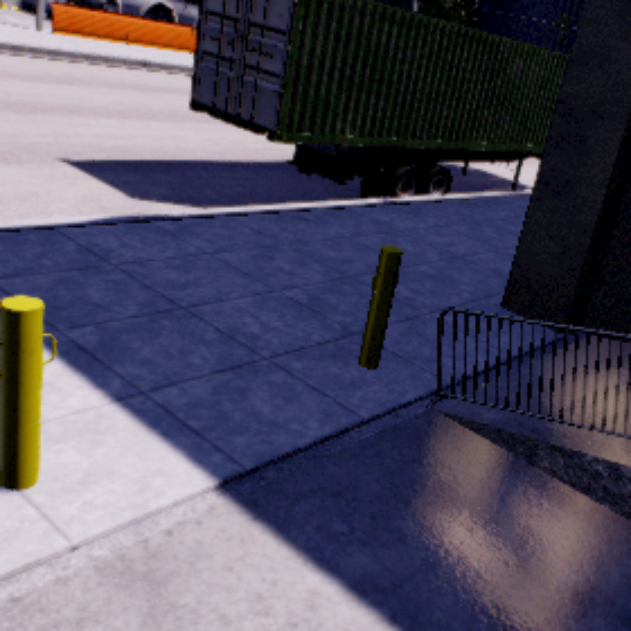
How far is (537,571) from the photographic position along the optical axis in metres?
4.61

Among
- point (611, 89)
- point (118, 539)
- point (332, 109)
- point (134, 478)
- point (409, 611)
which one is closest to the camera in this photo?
point (409, 611)

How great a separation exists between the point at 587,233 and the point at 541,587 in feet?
16.2

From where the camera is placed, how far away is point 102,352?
6.52 meters

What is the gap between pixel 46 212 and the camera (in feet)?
34.5

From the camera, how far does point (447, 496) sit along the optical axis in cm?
526

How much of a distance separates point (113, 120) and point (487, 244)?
9.48 meters

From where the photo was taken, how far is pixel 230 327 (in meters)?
7.36

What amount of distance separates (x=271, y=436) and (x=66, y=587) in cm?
189

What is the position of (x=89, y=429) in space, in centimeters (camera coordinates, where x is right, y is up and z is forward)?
(-152, -80, 544)

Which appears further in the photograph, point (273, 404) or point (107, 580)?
point (273, 404)

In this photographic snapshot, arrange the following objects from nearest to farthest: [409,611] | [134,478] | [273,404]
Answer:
[409,611]
[134,478]
[273,404]

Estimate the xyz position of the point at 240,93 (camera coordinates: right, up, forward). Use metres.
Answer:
(-1.10, 3.59, 12.12)

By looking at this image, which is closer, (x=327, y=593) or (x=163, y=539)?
(x=327, y=593)

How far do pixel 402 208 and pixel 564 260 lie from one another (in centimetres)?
526

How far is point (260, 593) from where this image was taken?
13.8 feet

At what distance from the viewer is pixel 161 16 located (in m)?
36.4

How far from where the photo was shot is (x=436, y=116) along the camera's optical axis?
14263 millimetres

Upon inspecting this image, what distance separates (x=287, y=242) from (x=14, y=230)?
3256 mm

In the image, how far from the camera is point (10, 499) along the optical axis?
184 inches

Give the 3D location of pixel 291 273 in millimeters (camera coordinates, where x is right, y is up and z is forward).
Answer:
(-212, 510, 9079)

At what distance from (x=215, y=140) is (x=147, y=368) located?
11819mm

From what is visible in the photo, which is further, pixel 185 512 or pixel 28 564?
pixel 185 512
